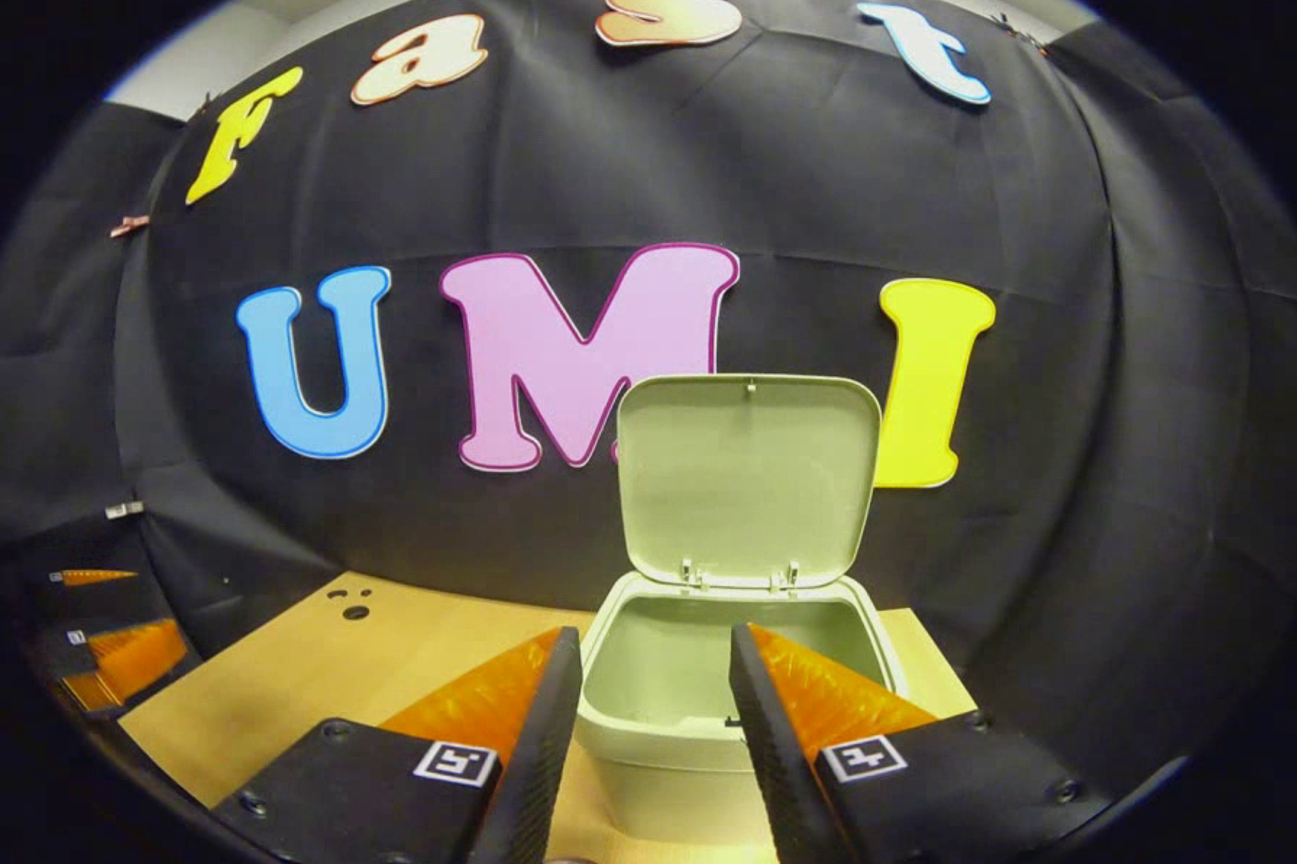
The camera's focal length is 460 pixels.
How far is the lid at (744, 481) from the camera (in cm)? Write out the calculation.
Actual size ≈ 19.2 cm
Edge pixels: (620, 481), (872, 481)
Size in the image = 872 − 620 = 252 px
Depth = focal length × actual size ÷ size in the image = 460 × 19.2 ÷ 252 = 35.0 cm
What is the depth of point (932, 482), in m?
0.531
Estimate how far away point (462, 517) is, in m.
0.638
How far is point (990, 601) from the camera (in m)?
0.591
